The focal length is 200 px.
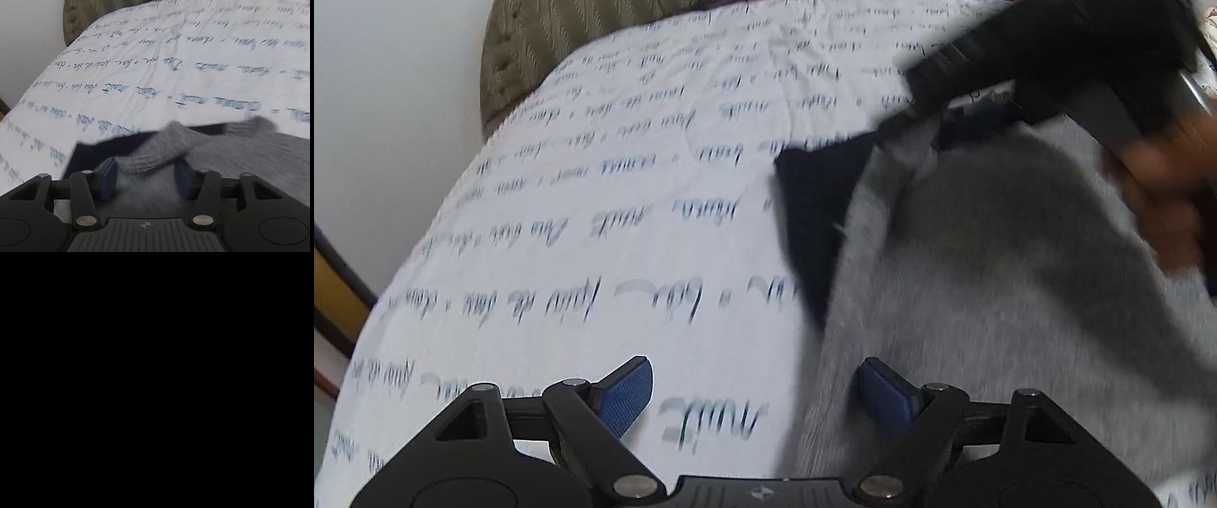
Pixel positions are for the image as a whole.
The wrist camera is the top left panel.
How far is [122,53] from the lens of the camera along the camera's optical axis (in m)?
0.359

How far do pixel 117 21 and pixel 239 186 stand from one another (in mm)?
545

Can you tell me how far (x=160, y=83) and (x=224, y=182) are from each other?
19.1 centimetres

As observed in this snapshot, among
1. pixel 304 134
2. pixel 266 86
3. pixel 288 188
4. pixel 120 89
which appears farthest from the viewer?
pixel 120 89

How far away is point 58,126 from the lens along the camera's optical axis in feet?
0.914

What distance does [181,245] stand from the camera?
0.048m

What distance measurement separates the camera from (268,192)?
75mm

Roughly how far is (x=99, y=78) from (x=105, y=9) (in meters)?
0.530

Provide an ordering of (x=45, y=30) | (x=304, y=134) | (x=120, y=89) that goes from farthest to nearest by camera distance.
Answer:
(x=45, y=30), (x=120, y=89), (x=304, y=134)

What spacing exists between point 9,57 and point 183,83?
2.760ft

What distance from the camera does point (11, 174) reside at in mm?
245

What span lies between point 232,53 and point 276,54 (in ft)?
0.212

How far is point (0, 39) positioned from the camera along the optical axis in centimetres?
60.7

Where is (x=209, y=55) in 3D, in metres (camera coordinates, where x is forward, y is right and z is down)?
(0.262, 0.078, -0.098)

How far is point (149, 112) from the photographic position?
0.232 metres

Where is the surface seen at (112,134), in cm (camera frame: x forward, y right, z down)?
(23.0, -5.0, 1.0)

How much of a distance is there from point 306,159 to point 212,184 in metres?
0.088

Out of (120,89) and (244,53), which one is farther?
(120,89)

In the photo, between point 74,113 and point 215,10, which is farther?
point 215,10

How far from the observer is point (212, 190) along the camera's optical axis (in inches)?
3.06

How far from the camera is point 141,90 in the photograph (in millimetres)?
264

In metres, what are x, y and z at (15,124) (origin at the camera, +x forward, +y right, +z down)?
(0.336, -0.284, 0.001)

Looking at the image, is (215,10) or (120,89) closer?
(120,89)
